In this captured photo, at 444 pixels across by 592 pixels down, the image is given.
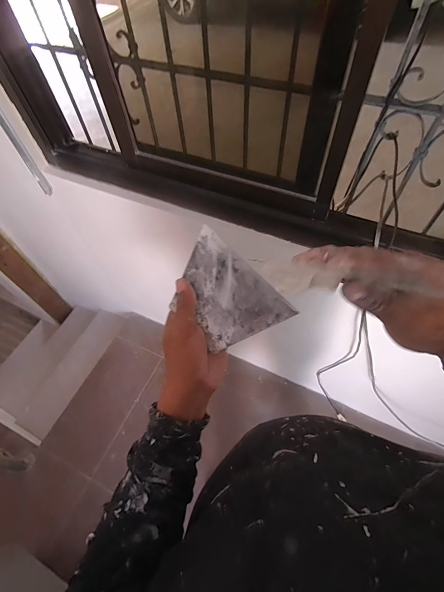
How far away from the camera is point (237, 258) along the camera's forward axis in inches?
13.81

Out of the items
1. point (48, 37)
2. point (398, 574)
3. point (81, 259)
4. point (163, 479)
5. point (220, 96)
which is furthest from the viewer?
point (81, 259)

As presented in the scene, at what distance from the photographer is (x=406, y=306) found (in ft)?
0.73

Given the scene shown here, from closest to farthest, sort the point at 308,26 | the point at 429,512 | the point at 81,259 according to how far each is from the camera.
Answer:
the point at 429,512 < the point at 308,26 < the point at 81,259

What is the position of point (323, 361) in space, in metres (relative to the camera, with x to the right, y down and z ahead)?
(0.457, 0.296, 1.371)

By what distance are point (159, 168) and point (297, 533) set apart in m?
0.87

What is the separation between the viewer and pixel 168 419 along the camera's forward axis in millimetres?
321

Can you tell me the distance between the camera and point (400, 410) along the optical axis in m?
1.21

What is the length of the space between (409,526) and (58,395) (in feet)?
6.84

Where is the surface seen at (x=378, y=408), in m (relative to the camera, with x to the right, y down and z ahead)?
(0.727, 0.524, 1.414)

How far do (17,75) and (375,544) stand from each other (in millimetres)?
1196

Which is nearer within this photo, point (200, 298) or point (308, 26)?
point (200, 298)

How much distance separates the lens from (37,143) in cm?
99.1

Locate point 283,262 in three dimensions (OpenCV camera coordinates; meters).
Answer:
(0.173, -0.095, 0.852)

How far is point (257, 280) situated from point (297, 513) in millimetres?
216

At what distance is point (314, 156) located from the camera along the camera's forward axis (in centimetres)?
65.1

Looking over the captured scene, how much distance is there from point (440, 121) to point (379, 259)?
65.8 centimetres

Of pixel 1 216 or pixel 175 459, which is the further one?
pixel 1 216

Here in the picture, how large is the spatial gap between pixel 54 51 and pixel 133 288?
1006 millimetres

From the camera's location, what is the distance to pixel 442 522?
0.18 m

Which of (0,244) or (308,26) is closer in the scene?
(308,26)

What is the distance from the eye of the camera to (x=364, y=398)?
142.8cm

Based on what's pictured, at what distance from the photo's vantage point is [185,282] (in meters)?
0.34
